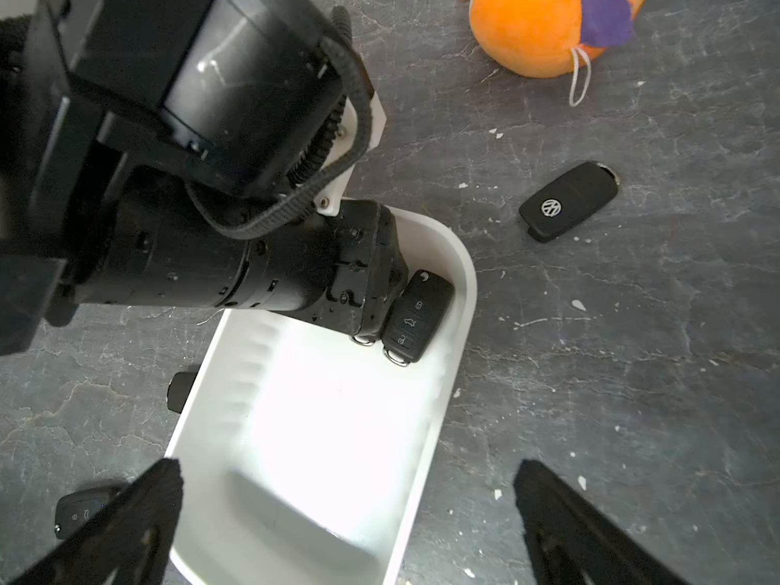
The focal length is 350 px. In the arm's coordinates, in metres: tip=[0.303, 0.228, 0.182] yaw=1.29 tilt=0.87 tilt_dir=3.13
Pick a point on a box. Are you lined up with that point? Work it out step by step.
Box: pixel (465, 266)
Where the gripper would land, going straight down: (426, 440)
Error right in the image ≈ 0.038 m
Error up in the image ≈ 0.093 m
Image right, in the arm's axes = (cos(yaw), sin(yaw)) = (cos(1.29), sin(1.29)) = (0.277, 0.961)
Image up, in the arm's axes = (-sin(yaw), cos(yaw)) = (-0.961, 0.277)
Move = error right × image right + error up × image up = 0.038 × (0.277, 0.961) + 0.093 × (-0.961, 0.277) = (-0.079, 0.062) m
Goal = tip + move = (0.303, 0.228) + (-0.079, 0.062) = (0.224, 0.290) m
Length of the move = √((-0.079)² + 0.062²) = 0.100 m
Lined up (within 0.02 m)? 0.100 ≥ 0.02, so no
